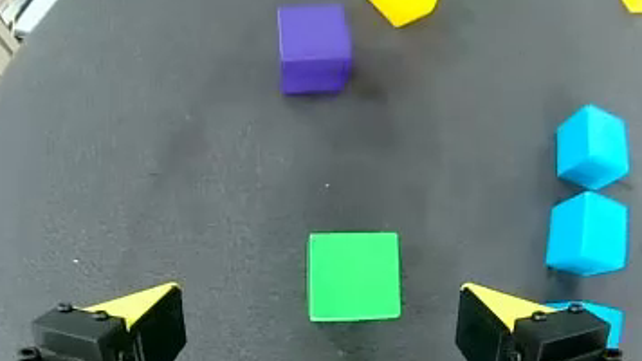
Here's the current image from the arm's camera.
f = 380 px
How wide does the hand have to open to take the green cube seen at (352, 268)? It's about 2.9 cm across.
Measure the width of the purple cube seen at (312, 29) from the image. Maybe 2.9 cm.
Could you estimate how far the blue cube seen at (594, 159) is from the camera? Somewhere near 15.2 cm.
